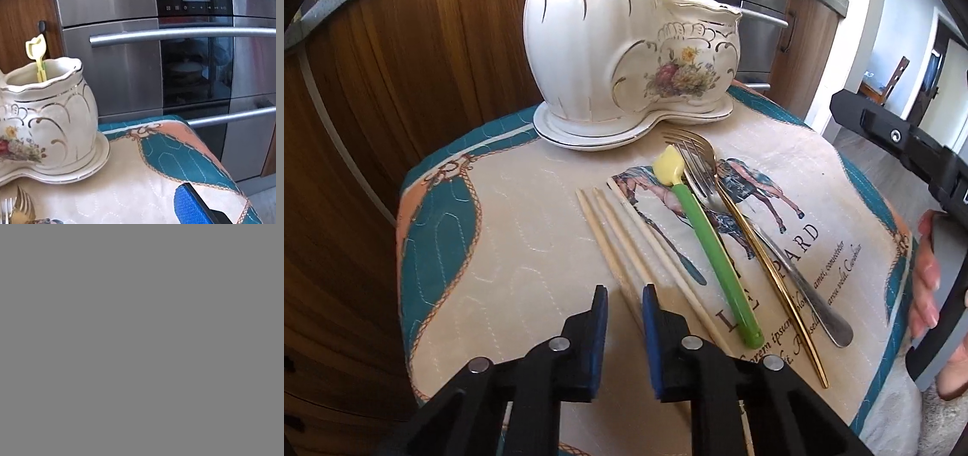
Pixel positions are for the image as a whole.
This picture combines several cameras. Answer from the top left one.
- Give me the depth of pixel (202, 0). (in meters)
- 0.47 m
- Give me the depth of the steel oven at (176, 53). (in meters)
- 0.52 m
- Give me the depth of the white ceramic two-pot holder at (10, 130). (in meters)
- 0.19 m
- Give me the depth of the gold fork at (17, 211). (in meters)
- 0.18 m
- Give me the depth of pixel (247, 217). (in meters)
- 0.18 m
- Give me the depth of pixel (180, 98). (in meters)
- 0.57 m
